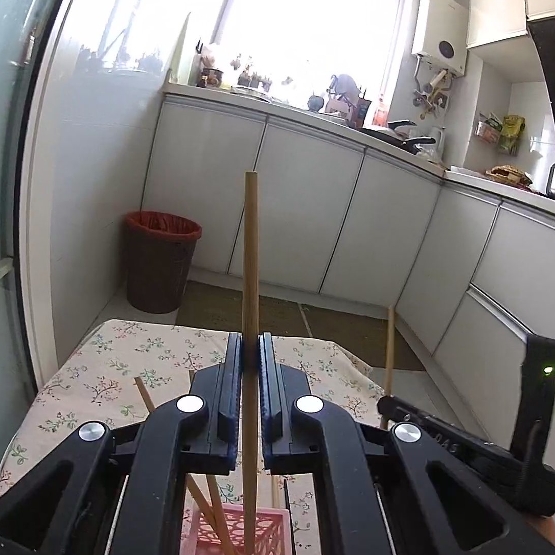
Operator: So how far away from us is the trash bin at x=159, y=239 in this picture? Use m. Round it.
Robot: 0.94 m
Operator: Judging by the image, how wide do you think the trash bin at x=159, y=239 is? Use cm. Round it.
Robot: 22 cm
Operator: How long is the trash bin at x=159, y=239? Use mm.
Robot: 368 mm
